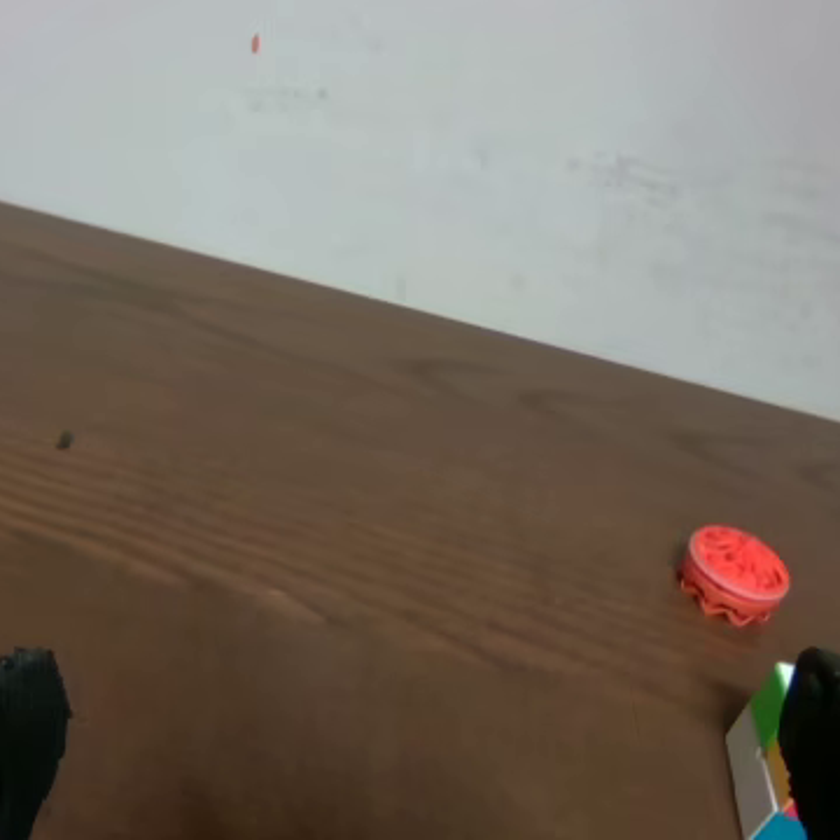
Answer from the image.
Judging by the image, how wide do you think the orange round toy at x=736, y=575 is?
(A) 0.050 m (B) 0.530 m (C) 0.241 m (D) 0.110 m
A
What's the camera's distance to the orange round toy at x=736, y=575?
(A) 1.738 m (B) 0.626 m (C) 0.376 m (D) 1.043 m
C
